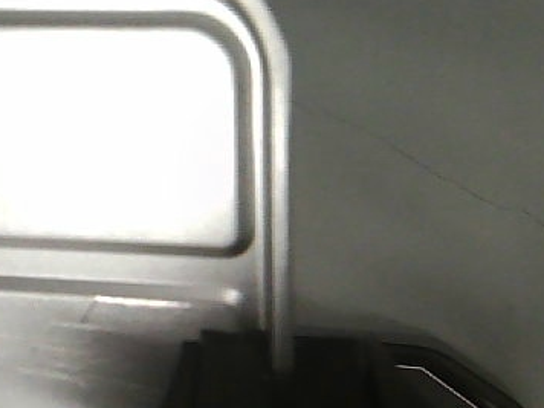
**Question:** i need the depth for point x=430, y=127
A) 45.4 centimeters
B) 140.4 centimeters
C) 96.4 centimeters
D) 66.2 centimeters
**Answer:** C

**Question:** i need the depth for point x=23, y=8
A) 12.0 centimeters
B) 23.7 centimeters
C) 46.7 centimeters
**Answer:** A

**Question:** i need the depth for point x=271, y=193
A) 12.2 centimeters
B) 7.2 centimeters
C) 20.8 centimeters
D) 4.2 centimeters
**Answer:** A

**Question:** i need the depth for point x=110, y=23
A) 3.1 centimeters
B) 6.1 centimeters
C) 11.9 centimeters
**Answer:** C

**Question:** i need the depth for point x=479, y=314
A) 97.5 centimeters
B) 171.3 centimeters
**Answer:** A

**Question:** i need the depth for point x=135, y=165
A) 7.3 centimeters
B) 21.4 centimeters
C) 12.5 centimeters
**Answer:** C

